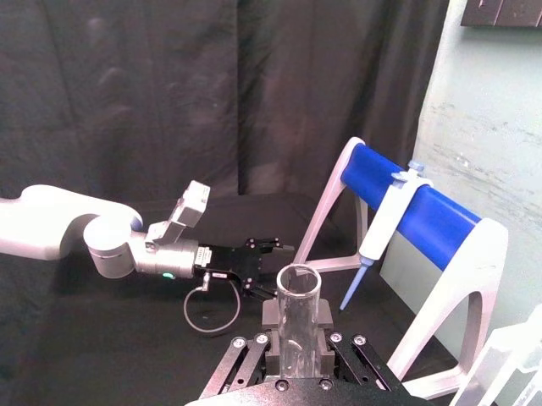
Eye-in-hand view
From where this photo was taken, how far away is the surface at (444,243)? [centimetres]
Roughly 36.6 cm.
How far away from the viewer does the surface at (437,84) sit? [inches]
Roughly 32.8 in.
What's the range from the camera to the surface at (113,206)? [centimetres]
Roughly 49.0 cm.
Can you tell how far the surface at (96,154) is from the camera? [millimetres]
Roughly 781 mm.
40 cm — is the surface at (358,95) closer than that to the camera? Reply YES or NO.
NO.
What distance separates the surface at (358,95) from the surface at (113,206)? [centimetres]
Roughly 65.6 cm.
